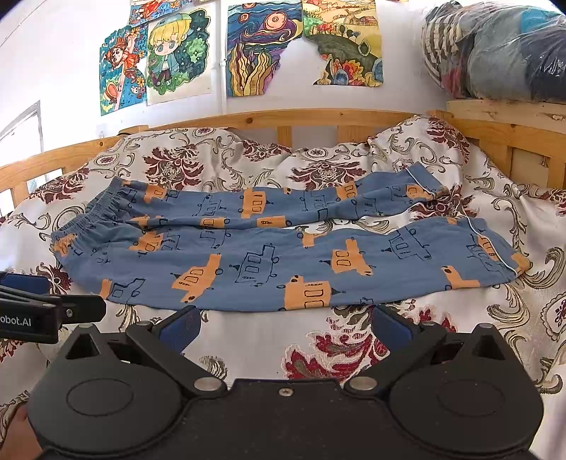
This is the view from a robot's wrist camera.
1. Please identify which of the surface at x=215, y=225 and the surface at x=240, y=45 is nearest the camera.
the surface at x=215, y=225
2. From this vantage point, how far off is the surface at x=166, y=269, in millimeters?
approximately 295mm
3. Now find how far the surface at x=166, y=269 is from the surface at x=224, y=308. (Unit: millimeters)
approximately 117mm
